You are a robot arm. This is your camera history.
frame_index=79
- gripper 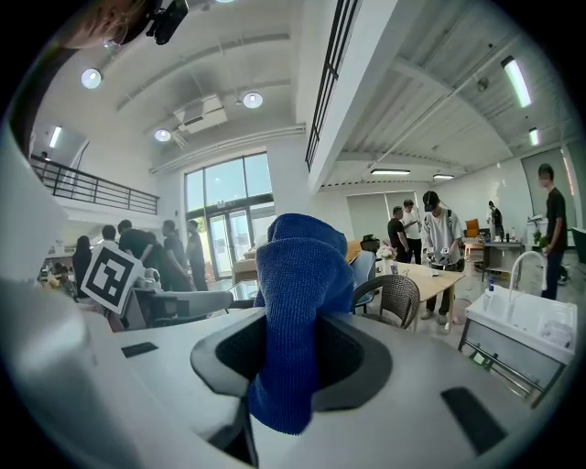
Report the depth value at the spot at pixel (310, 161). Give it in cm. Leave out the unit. 382
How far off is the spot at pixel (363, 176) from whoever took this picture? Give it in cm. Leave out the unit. 352
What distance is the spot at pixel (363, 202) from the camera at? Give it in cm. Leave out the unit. 444
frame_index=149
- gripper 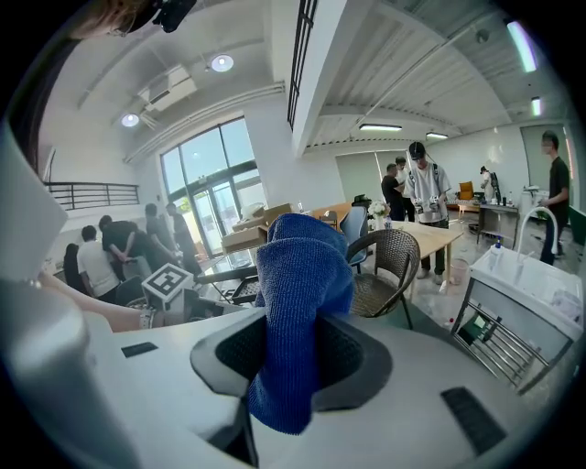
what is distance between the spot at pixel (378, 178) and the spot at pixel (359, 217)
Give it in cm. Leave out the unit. 441
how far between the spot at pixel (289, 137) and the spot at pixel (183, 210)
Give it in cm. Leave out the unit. 422
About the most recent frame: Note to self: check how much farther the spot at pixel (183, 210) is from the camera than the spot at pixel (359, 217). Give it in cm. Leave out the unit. 291
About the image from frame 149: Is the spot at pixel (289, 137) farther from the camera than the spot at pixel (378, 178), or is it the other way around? spot at pixel (378, 178)
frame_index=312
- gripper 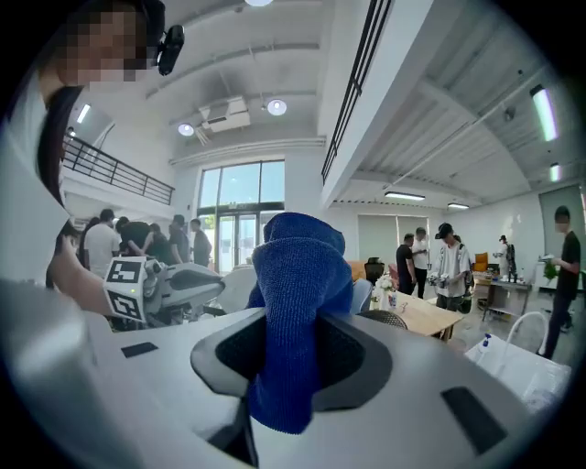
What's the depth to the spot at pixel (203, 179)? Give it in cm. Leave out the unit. 486
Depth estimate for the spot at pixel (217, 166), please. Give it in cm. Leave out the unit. 479
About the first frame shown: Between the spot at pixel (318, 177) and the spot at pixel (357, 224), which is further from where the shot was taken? spot at pixel (357, 224)
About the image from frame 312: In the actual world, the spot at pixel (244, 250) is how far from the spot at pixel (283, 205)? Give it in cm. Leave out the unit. 205
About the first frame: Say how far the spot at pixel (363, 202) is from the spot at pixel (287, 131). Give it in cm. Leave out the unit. 355
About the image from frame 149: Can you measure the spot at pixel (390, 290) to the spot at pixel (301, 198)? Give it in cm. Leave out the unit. 371
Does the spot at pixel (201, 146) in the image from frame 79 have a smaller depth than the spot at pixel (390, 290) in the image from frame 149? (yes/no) no
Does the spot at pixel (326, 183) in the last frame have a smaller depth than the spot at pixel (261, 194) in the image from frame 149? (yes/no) yes
